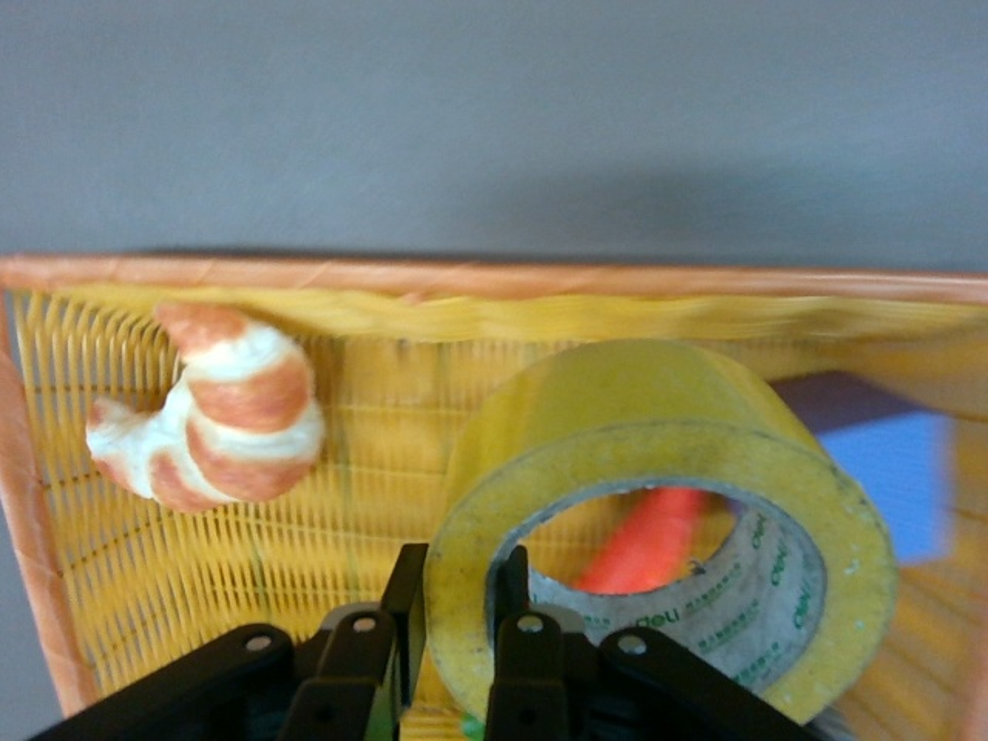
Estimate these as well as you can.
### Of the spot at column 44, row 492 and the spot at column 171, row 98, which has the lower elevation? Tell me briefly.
The spot at column 171, row 98 is lower.

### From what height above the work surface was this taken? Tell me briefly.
It's 27.3 centimetres up.

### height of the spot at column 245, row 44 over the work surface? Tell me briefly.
It's 0.0 centimetres up.

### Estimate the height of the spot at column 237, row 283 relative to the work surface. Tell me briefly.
It's 6.0 centimetres up.

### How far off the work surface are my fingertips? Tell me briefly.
The tips are 13.2 centimetres up.

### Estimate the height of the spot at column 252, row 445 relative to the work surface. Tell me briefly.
It's 5.3 centimetres up.

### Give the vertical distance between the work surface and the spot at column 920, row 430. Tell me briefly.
Its height is 6.9 centimetres.

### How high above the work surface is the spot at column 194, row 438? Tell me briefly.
It's 5.2 centimetres up.

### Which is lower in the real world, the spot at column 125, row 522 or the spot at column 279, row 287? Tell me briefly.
It's the spot at column 125, row 522.

